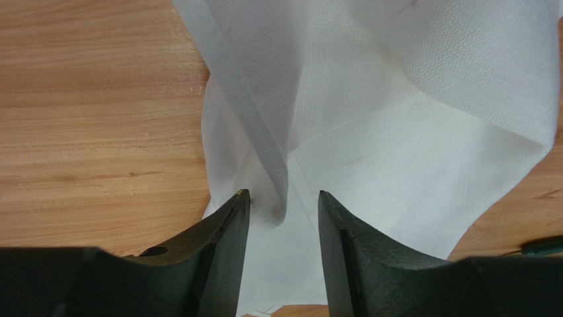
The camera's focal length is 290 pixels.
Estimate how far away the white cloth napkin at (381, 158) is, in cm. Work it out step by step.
Real size: about 18.9 cm
Opposite edges: (206, 158), (542, 158)
Size in the image = 542 - 206 = 336 px
Depth = focal length * real size / size in the image = 290 * 18.9 / 336 = 16.3 cm
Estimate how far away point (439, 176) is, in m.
0.20
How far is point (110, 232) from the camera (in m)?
0.20
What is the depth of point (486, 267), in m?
0.03
